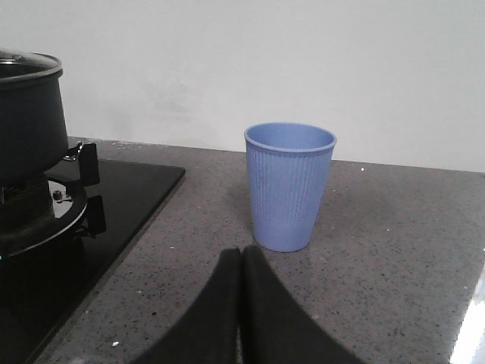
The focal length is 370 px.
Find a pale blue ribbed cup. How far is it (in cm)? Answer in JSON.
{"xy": [289, 186], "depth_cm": 30.6}
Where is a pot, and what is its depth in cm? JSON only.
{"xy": [26, 114], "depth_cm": 30.5}
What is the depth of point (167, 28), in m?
0.537
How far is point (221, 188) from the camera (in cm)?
47.7
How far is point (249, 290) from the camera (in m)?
0.086
